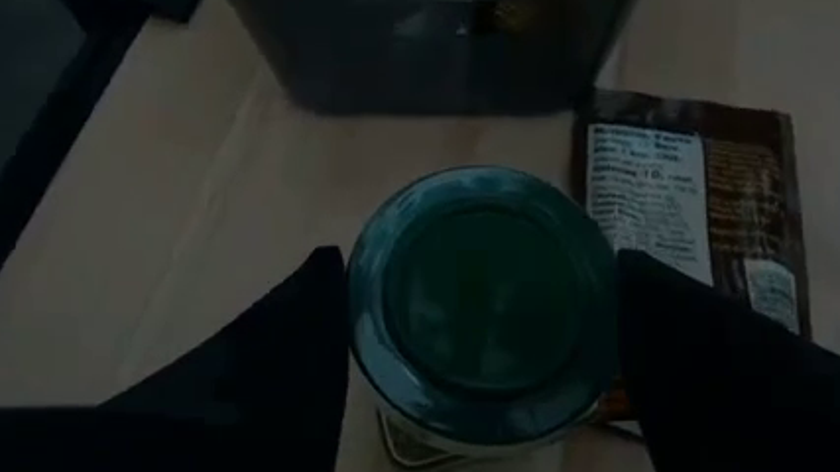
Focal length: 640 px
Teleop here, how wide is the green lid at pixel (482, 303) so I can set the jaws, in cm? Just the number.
4
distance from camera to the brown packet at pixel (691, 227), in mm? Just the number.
204
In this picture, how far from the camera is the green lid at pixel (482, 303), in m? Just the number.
0.10
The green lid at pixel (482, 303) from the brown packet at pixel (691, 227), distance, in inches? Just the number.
5
